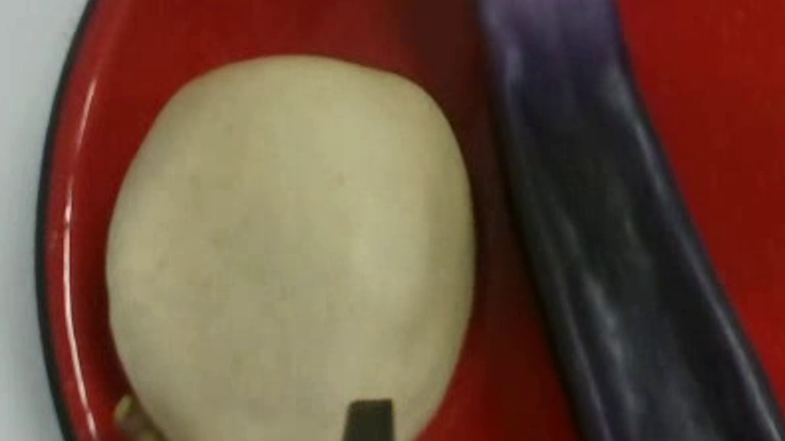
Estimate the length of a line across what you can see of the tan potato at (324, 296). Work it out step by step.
True span ≈ 7.1 cm
Endpoints: (108, 296), (473, 296)
Span in pixels = 473 - 108 = 365 px
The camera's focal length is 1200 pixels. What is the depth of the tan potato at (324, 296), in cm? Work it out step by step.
Distance = focal length · true span / span in pixels = 1200 · 7.1 / 365 = 23.3 cm
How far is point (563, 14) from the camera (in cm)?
24.6
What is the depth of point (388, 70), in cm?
27.5
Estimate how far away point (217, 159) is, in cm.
21.9
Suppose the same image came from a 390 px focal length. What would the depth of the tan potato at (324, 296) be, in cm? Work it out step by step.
Distance = focal length · true span / span in pixels = 390 · 7.1 / 365 = 7.6 cm
